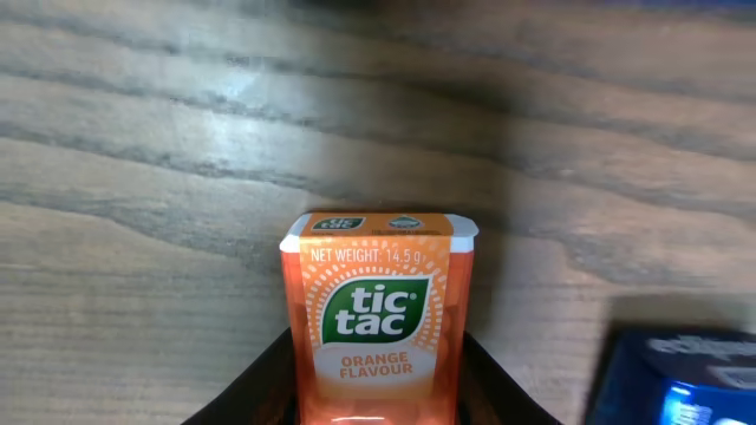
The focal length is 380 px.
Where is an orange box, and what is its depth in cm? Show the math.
Pixel: (379, 266)
Edges: (291, 318), (464, 318)
Span in the image = 464 − 291 = 173 px
Actual span ≈ 3.5 cm
Distance from the camera = focal length × actual span ÷ span in the image = 380 × 3.5 ÷ 173 = 7.7 cm
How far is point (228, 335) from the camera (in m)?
0.101
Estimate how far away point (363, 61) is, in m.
0.082
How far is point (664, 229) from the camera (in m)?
0.095
